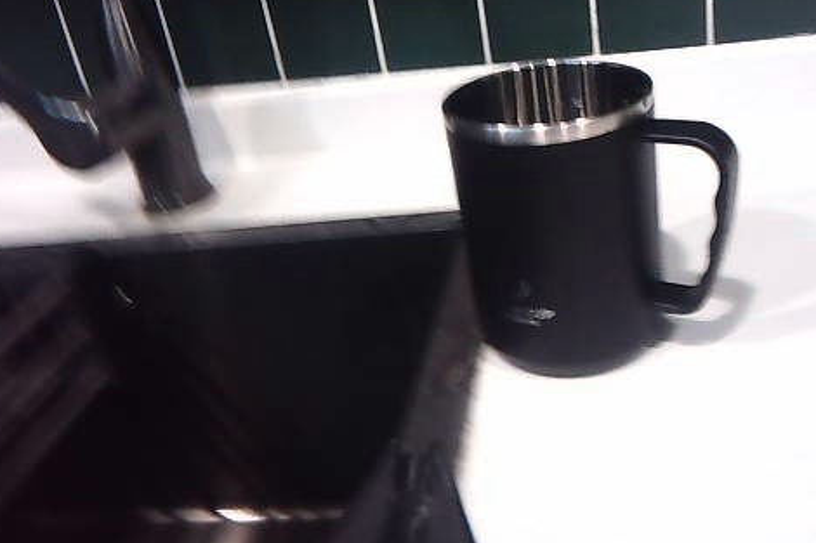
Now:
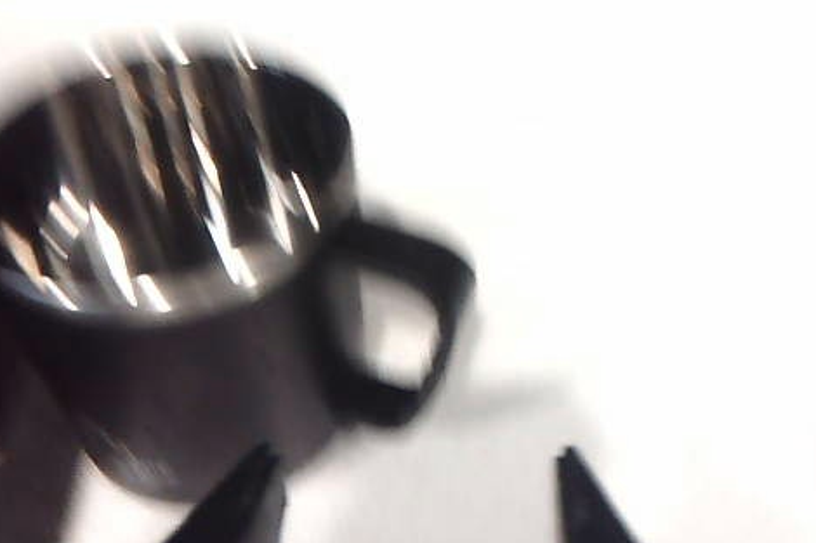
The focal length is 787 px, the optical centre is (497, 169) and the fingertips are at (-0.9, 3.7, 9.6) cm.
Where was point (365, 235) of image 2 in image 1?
[658, 124]
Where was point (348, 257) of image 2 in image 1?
[647, 144]
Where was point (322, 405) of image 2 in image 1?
[634, 287]
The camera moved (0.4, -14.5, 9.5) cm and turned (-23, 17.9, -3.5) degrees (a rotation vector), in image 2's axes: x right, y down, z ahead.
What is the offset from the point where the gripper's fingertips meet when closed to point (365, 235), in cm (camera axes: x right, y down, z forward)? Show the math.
In image 1: (658, 124)
Lens distortion: small
With the camera's turn undone = (658, 124) rotated by (23, -17.9, 3.5) degrees = (423, -215)
Parallax in y = -215 - 235 = -450 px
Pixels from centre = -215 - 169 = -384 px
Depth = (focal length * move down - pixels from centre * move ahead) / parallax = (787 * (-14.5) - (-384) * 9.5) / (-450) = (-11411.5 - (-3648)) / (-450) = -7763.5 / (-450) = 17.3 cm
Right of the camera = (x - centre x) * depth / focal length = (365 - 497) * 17.3 / 787 = -2.9 cm
Down from the camera = (y - centre y) * depth / focal length = (235 - 169) * 17.3 / 787 = 1.5 cm
Offset = (right, down, depth) - fingertips = (-2.9, 1.5, 17.3) - (-0.9, 3.7, 9.6) = (-2.0, -2.2, 7.7) cm
Between the fingers? no
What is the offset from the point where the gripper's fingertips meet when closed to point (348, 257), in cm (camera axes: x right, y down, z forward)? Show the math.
In image 1: (647, 144)
Lens distortion: small
With the camera's turn undone = (647, 144) rotated by (23, -17.9, 3.5) degrees = (410, -193)
Parallax in y = -193 - 257 = -450 px
Pixels from centre = -193 - 169 = -362 px
Depth = (focal length * move down - pixels from centre * move ahead) / parallax = (787 * (-14.5) - (-362) * 9.5) / (-450) = (-11411.5 - (-3439)) / (-450) = -7972.5 / (-450) = 17.7 cm
Right of the camera = (x - centre x) * depth / focal length = (348 - 497) * 17.7 / 787 = -3.4 cm
Down from the camera = (y - centre y) * depth / focal length = (257 - 169) * 17.7 / 787 = 2.0 cm
Offset = (right, down, depth) - fingertips = (-3.4, 2.0, 17.7) - (-0.9, 3.7, 9.6) = (-2.5, -1.7, 8.1) cm
Between the fingers? no
